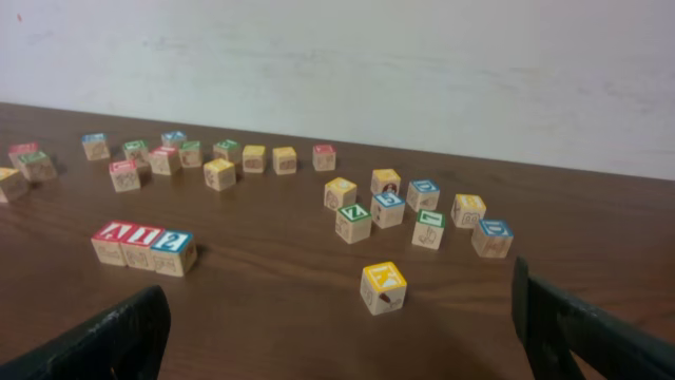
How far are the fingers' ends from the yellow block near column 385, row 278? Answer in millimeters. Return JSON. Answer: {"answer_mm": 213}
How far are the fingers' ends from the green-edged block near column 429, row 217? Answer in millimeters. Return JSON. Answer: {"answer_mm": 306}
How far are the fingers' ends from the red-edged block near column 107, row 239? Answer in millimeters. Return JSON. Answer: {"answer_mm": 314}
